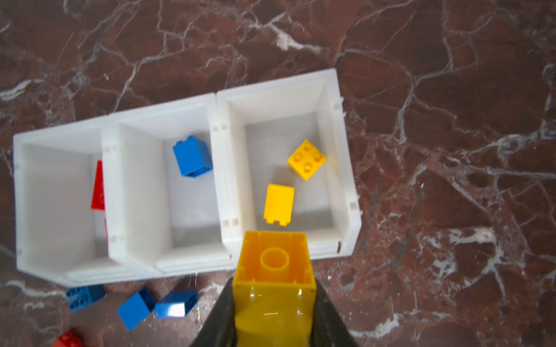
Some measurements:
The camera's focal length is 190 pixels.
- pixel (251, 92) to the yellow lego @ (274, 264) depth separation: 0.107 meters.
